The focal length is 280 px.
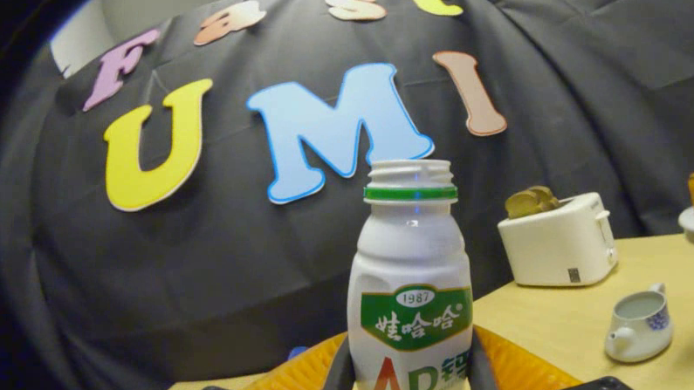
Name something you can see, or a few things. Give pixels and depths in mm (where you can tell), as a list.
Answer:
- white toaster (561, 243): 369 mm
- teapot (638, 325)

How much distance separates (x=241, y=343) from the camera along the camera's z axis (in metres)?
0.484

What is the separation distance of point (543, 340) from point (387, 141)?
1.788 ft

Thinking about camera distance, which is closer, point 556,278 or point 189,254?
point 556,278

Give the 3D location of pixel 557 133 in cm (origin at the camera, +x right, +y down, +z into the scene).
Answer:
(58.9, -21.8, 61.7)

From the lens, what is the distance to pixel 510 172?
0.643 metres

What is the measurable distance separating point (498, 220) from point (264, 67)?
0.764 metres

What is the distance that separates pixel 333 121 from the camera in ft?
2.067

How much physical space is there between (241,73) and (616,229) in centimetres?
112.9

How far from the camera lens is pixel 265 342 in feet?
1.616

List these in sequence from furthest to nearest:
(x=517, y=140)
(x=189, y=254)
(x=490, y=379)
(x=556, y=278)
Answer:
(x=517, y=140), (x=189, y=254), (x=556, y=278), (x=490, y=379)

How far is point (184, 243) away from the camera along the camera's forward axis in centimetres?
51.7

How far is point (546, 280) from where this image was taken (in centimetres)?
41.7

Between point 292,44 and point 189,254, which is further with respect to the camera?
point 292,44

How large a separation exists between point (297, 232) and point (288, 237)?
0.022 meters

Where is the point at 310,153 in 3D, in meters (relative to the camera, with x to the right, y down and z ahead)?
(-0.082, -0.101, 0.603)

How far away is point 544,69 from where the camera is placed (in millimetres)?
636

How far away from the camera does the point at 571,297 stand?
1.092 ft
